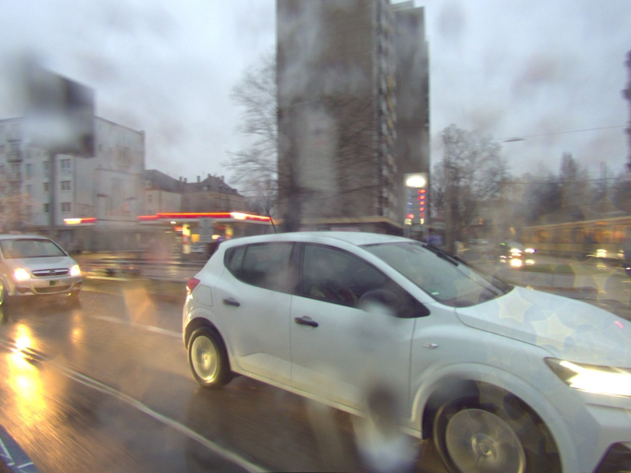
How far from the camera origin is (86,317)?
11.8 m

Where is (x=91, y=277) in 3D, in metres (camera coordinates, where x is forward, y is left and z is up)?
(13.74, 7.94, -1.41)

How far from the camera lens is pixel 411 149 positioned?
16760 mm

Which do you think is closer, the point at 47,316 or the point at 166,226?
the point at 47,316

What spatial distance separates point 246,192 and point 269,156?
460cm

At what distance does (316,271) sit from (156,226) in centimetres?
1043

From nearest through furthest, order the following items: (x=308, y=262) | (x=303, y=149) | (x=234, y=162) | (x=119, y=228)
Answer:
(x=308, y=262) → (x=303, y=149) → (x=119, y=228) → (x=234, y=162)

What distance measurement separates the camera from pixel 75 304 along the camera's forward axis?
459 inches

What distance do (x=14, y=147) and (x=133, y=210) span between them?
5521cm

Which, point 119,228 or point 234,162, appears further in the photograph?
point 234,162

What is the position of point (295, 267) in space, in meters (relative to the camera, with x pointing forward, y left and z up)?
(3.62, 0.19, -0.28)

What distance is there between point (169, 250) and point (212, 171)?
9.82 ft

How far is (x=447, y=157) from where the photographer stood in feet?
110

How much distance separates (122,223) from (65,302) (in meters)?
2.80

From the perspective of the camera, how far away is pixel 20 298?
9.19 metres

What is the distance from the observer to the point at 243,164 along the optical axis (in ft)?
82.3

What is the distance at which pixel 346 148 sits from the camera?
25.8ft

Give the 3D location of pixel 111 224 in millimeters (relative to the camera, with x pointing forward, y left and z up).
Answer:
(12257, 6452, 370)

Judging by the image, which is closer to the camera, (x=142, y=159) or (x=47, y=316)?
(x=47, y=316)

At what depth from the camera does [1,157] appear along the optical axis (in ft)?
178

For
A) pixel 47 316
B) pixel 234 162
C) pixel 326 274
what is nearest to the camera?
pixel 326 274

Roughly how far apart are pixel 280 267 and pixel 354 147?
479 cm

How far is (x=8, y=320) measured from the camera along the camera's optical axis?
8.92m
